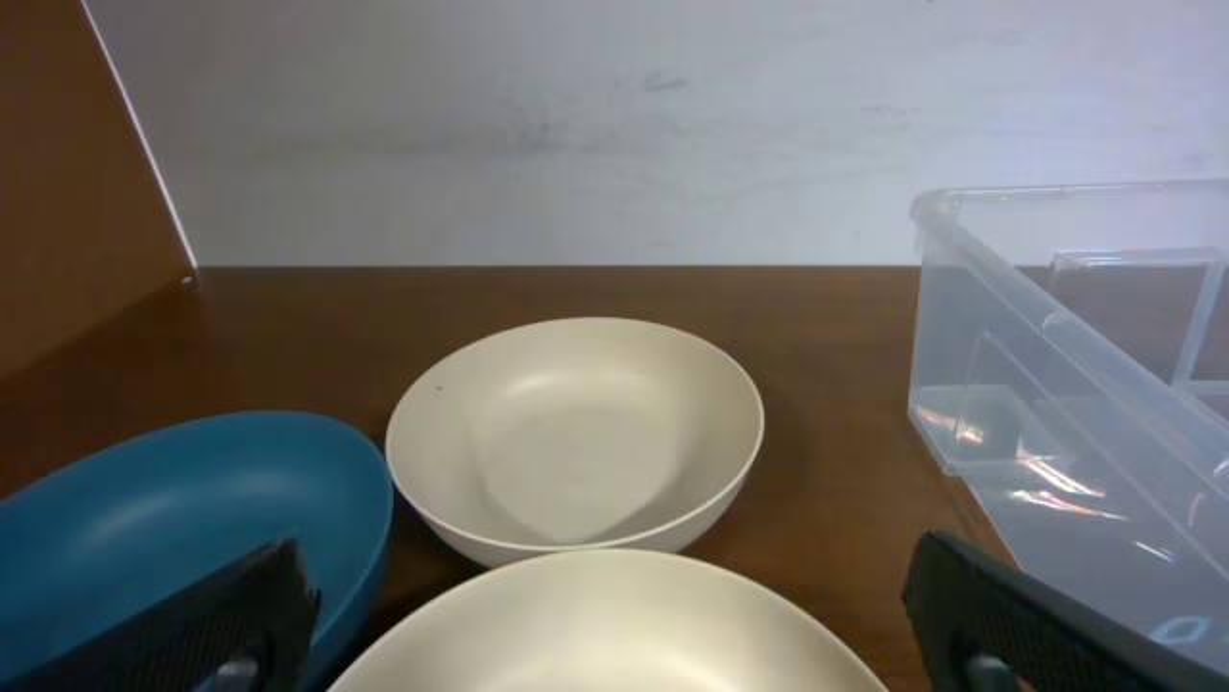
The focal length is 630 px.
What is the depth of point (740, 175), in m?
0.576
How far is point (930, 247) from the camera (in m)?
0.334
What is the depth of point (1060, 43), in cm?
49.3
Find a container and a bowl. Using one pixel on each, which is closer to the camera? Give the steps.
Container: at (1068, 385), depth ~ 23.6 cm
Bowl: at (578, 429), depth ~ 39.7 cm
Compare the depths: 23.6 < 39.7
Closer: container
